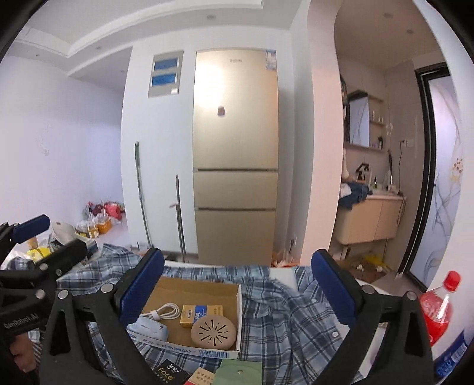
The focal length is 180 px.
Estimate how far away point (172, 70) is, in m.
1.365
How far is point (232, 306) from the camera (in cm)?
36.1
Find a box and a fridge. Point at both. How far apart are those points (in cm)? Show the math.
Box: at (180, 292), depth ≈ 39.4 cm
Fridge: at (236, 84), depth ≈ 95.9 cm
Offset across the image ≈ 93.4 cm
Depth offset = 95.9 - 39.4 = 56.5 cm
Straight-line distance = sqrt(offset across the image^2 + depth offset^2) = sqrt(93.4^2 + 56.5^2) = 109.2 cm
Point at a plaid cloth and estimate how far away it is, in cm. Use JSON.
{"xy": [290, 333], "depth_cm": 26.8}
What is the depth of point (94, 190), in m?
2.432
